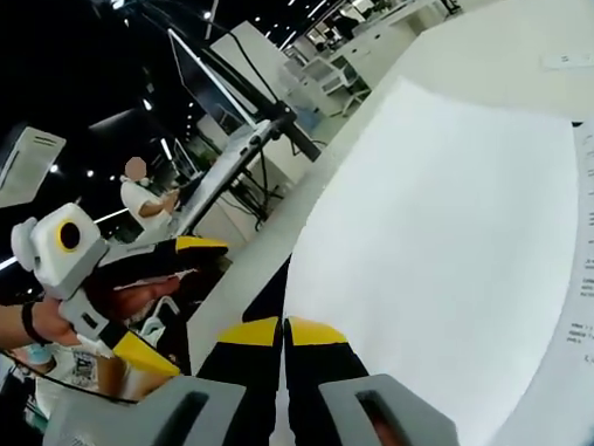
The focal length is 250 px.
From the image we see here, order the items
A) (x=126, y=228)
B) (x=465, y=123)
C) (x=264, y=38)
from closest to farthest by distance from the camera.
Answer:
(x=465, y=123) < (x=264, y=38) < (x=126, y=228)

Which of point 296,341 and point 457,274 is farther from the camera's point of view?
point 457,274

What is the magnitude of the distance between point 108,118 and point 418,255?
167.3 centimetres

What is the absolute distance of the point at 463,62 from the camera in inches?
11.70

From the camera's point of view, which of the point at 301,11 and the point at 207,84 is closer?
the point at 207,84

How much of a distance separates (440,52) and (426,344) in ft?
1.980

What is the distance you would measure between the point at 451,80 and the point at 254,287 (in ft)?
1.489

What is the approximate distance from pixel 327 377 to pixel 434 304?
0.110 meters

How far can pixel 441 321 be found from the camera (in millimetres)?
127

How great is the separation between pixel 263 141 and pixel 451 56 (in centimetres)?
43.4

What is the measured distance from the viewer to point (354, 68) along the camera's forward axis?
2.344 meters

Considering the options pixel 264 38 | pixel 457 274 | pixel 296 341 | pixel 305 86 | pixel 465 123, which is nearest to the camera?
pixel 296 341

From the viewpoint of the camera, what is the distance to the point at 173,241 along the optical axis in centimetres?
20.5

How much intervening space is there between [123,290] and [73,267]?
0.063 meters

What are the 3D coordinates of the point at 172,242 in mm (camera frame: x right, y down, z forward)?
(-112, 19, 203)

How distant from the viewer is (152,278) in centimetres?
20.5

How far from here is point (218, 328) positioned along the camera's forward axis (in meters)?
0.326

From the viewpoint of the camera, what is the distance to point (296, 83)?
331.9 cm

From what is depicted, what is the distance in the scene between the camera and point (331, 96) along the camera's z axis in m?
3.026

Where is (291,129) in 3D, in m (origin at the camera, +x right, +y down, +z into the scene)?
(-0.010, -0.213, 0.535)

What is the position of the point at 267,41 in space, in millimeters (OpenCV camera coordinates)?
(-503, -3431, 3737)

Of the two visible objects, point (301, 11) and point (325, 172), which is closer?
point (325, 172)

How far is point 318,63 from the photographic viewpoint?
2632 mm
